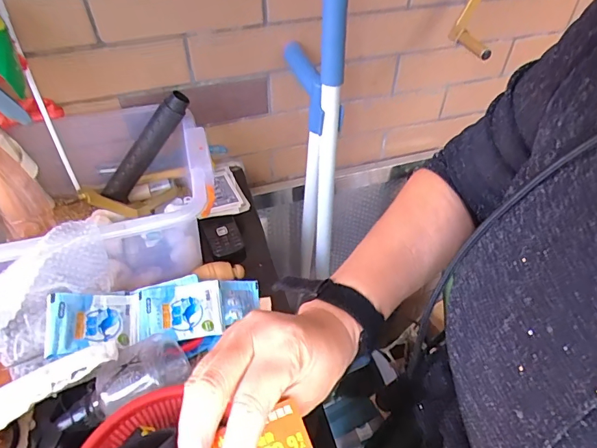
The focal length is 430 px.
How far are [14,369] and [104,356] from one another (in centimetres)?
16.7

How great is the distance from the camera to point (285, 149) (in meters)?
0.708

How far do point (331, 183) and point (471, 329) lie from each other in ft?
1.188

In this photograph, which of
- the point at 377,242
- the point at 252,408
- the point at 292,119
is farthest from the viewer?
the point at 292,119

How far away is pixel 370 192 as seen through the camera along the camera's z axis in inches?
30.54

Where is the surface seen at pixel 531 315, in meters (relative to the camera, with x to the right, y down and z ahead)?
(0.112, 0.044, 0.208)

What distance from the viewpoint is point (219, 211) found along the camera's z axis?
585mm

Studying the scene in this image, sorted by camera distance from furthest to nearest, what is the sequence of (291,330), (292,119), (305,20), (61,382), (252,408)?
(292,119)
(305,20)
(61,382)
(291,330)
(252,408)

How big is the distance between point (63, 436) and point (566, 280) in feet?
1.410

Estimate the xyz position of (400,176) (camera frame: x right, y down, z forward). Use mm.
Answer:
(184, -85, 783)

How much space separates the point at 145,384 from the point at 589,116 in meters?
0.387

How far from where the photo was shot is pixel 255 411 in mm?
224

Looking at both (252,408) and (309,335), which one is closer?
(252,408)

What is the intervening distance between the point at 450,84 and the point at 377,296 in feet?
1.609

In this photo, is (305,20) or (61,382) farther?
(305,20)

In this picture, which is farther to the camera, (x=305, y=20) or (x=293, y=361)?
(x=305, y=20)

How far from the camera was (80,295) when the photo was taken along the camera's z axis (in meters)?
0.449

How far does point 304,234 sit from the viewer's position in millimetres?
710

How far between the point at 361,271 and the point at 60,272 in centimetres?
28.0

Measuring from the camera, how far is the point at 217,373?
0.231 metres

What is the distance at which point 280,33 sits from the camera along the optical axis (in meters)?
0.567

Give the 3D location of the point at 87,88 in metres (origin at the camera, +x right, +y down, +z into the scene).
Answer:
(-0.265, -0.170, 0.542)

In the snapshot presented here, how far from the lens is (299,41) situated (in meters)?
0.595
